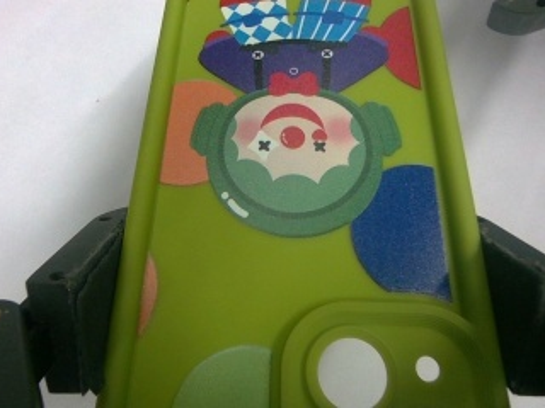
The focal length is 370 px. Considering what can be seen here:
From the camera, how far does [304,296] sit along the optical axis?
7.0 centimetres

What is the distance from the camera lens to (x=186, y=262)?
73 mm

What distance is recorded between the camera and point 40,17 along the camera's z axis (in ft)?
0.559

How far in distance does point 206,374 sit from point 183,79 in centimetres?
6.4

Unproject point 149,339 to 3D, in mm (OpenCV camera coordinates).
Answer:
(-24, 26, 69)

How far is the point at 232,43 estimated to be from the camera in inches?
3.48

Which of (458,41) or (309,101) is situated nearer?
(309,101)

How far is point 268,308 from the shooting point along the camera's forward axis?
70 millimetres

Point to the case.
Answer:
(292, 255)

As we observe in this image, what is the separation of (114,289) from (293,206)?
3.9 centimetres

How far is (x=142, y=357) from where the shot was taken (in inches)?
2.68

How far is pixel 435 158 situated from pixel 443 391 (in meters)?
0.044

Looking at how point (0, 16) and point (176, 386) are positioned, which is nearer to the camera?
point (176, 386)

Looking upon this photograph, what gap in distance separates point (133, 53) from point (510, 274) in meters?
0.170

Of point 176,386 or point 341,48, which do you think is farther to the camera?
point 341,48

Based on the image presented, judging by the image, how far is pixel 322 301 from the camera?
0.230 ft

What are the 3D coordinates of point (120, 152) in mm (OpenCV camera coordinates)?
(-65, -22, 154)

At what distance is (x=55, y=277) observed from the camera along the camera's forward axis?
0.059 metres
